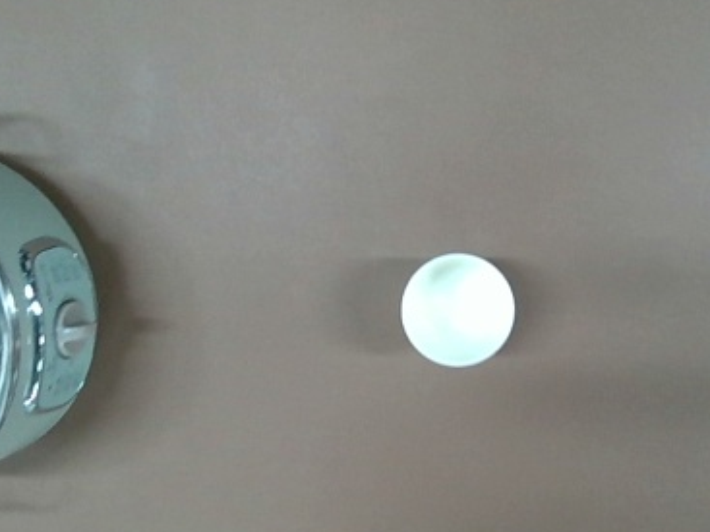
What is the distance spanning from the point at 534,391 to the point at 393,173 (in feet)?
0.680

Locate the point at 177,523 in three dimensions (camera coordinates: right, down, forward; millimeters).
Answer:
(-149, 217, 628)

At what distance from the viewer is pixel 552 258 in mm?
582

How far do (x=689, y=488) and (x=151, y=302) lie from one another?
464 mm

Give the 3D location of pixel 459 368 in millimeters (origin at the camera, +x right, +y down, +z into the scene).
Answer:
(84, 83, 596)

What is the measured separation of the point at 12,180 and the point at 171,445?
0.238 metres

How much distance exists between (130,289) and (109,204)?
0.069 m

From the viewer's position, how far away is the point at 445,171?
0.584 meters

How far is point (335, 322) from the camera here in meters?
0.601

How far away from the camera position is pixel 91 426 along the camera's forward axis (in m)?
0.627

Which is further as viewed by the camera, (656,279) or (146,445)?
(146,445)

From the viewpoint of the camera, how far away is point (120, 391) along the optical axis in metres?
0.622

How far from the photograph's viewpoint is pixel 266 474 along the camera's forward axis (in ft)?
2.024

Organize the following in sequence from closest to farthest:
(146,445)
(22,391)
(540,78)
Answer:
1. (22,391)
2. (540,78)
3. (146,445)

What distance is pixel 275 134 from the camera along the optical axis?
0.594m

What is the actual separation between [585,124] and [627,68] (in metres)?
0.052

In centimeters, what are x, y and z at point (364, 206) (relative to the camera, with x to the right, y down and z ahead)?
(0.8, -4.6, 59.2)

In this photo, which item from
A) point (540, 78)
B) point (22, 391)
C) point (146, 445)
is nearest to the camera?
point (22, 391)

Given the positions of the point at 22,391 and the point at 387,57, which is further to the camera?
the point at 387,57

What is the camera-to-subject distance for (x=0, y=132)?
0.612m

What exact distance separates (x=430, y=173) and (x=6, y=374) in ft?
1.080

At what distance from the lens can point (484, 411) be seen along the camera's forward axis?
597 mm

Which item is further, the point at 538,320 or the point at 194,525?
the point at 194,525
